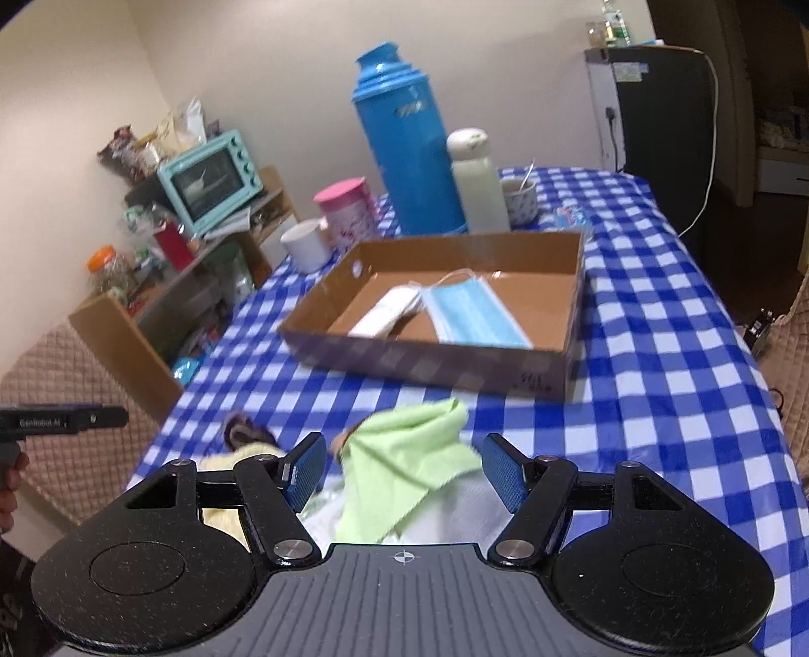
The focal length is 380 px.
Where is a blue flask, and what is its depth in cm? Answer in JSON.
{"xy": [394, 101], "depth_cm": 46.2}
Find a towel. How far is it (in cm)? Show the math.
Pixel: (403, 455)
Opposite edges: (345, 501), (467, 412)
Apparent size = sqrt((467 - 345)^2 + (501 - 412)^2) = 151 px
Actual size ≈ 11.7 cm
Distance = focal length * actual size / apparent size = 380 * 11.7 / 151 = 29.4 cm
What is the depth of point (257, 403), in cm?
46.8
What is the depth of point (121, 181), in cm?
104.0
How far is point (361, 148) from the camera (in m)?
1.240
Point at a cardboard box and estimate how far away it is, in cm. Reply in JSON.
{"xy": [535, 274], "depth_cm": 48.2}
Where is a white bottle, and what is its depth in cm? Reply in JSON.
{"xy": [476, 176], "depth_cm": 50.0}
